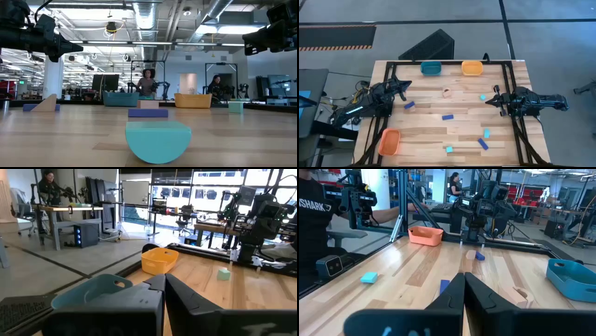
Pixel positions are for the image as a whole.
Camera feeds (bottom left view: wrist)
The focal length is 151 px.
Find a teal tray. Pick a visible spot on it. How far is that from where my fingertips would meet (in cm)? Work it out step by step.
Where the fingertips would meet: pixel (163, 280), depth ≈ 11.0 cm
Teal tray: pixel (90, 290), depth ≈ 35.7 cm
Ahead = object depth - fingertip depth = 35.7 - 11.0 = 24.7 cm
Right of the fingertips ≈ -15.1 cm
Down from the fingertips ≈ 6.9 cm
Total distance = sqrt(ahead^2 + right^2 + down^2) = sqrt(24.7^2 + (-15.1)^2 + 6.9^2) = 29.8 cm
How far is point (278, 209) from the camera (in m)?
0.486
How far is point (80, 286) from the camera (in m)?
0.332
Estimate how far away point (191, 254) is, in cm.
77.3
